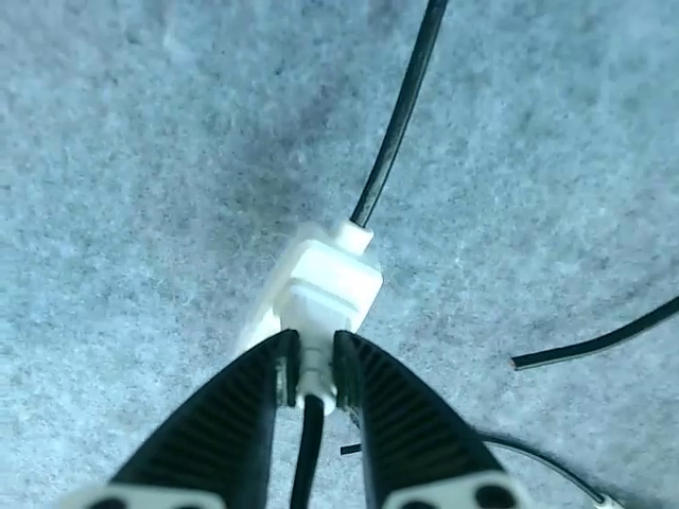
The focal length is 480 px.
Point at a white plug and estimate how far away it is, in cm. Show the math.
Pixel: (324, 285)
Opposite edges: (264, 291), (359, 327)
Span in the image = √((359 - 264)² + (327 - 291)²) = 102 px
Actual span ≈ 3.3 cm
Distance = focal length × actual span / span in the image = 480 × 3.3 / 102 = 15.5 cm
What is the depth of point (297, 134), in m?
0.161
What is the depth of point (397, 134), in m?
0.144
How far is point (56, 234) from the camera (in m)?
0.186
